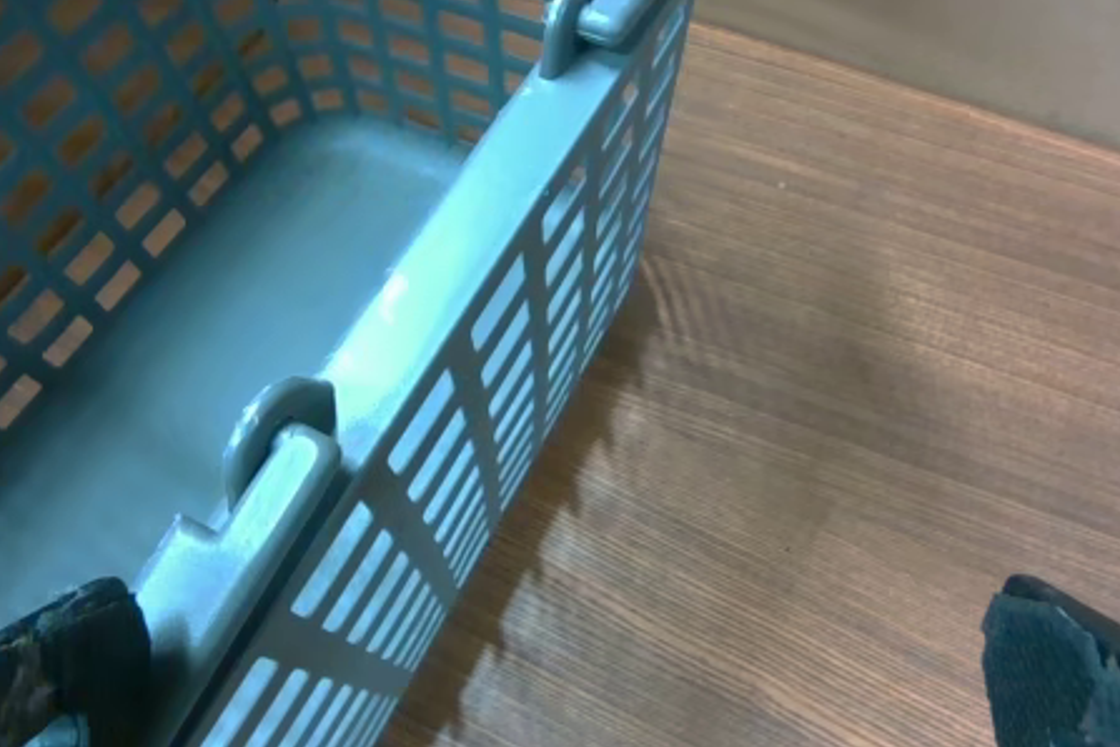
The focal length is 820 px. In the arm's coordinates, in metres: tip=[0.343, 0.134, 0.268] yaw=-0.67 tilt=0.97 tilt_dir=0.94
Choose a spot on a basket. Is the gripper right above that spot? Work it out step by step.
Basket: at (204, 194)
Where the gripper would land: (610, 745)
Offset right in the picture: about -0.222 m
Offset up in the picture: about 0.272 m
Picture right, in the arm's axes = (cos(yaw), sin(yaw)) = (cos(-0.67), sin(-0.67)) = (0.784, -0.621)
Picture up, in the arm's axes = (-sin(yaw), cos(yaw)) = (0.621, 0.784)
Move = offset right * picture right + offset up * picture up = -0.222 * (0.784, -0.621) + 0.272 * (0.621, 0.784) = (-0.005, 0.351) m
Target = tip + move = (0.343, 0.134) + (-0.005, 0.351) = (0.338, 0.485) m
Distance to move = sqrt((-0.005)^2 + 0.351^2) = 0.351 m
Lined up (within 0.02 m)? 0.351 >= 0.02, so no
